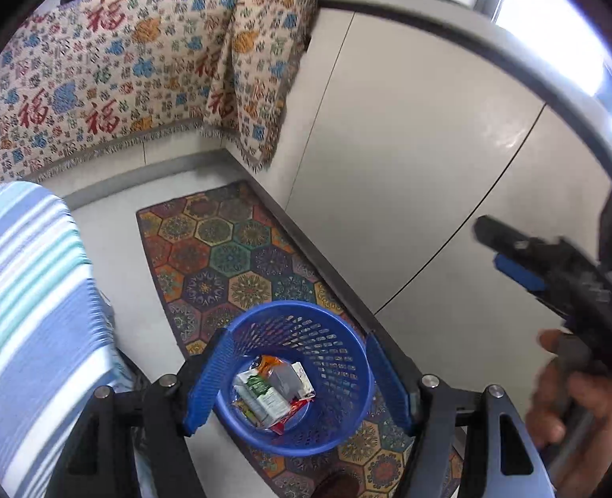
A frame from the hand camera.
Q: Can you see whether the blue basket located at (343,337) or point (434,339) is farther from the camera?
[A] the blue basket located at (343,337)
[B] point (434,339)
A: [B]
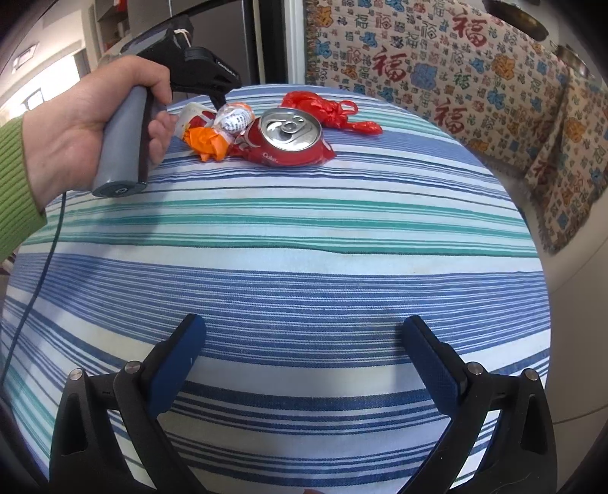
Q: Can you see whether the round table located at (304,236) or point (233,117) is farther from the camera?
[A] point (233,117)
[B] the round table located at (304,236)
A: [A]
